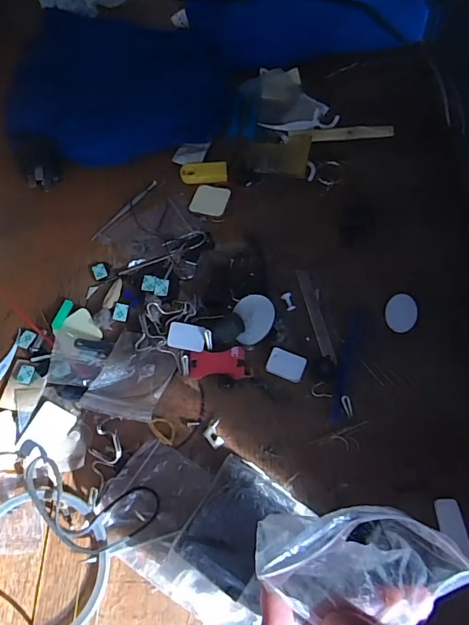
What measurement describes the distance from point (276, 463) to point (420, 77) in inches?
14.58

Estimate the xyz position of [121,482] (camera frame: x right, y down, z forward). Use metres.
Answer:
(-0.072, 0.109, 0.275)

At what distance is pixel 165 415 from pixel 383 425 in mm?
147

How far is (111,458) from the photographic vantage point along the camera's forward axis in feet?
0.93

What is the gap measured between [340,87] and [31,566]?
45.7 centimetres

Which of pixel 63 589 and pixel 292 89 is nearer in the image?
pixel 63 589

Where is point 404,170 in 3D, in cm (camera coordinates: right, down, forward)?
(14.3, -12.0, 36.6)

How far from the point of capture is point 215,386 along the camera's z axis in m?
0.30

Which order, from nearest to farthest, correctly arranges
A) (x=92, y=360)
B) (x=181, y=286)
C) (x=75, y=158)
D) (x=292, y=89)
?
(x=92, y=360)
(x=181, y=286)
(x=75, y=158)
(x=292, y=89)

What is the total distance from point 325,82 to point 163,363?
31.1 cm

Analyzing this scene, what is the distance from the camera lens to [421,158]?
0.37 m

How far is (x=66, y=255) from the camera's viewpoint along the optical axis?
346 mm

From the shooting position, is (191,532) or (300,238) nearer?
(191,532)

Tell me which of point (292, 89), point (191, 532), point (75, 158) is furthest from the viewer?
point (292, 89)

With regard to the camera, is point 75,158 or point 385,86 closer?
point 75,158

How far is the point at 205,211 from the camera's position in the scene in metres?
0.36

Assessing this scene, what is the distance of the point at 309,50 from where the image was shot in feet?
1.37

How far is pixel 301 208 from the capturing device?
1.181 feet

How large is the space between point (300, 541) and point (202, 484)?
10.4cm

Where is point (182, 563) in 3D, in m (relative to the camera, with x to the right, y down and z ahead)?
(-0.029, 0.141, 0.241)

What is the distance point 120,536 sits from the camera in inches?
10.29

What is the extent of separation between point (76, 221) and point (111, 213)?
0.03 metres

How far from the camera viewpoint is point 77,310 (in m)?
0.33
